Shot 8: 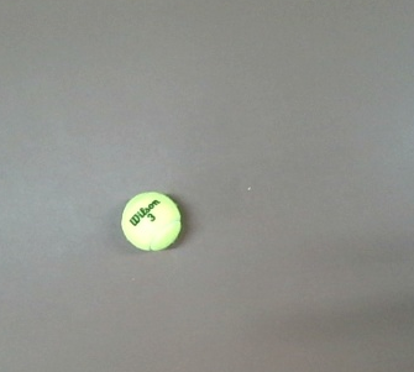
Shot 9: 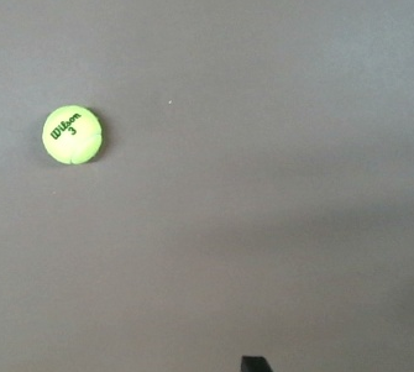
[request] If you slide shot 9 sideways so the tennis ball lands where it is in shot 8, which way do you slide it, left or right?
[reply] right
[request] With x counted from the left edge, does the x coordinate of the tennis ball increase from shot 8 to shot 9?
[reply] no
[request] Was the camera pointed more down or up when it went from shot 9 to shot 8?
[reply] up
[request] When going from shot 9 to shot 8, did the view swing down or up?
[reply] up
